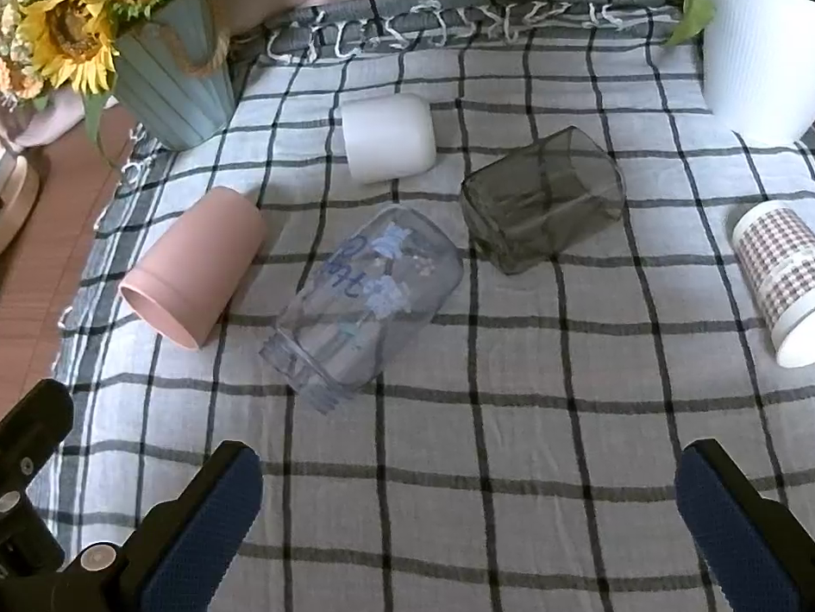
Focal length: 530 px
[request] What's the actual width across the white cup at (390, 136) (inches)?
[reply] About 2.5 inches, judging by the image.
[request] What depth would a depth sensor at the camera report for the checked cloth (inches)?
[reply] 10.4 inches from the camera.
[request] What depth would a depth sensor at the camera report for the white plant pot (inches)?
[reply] Depth: 12.4 inches.
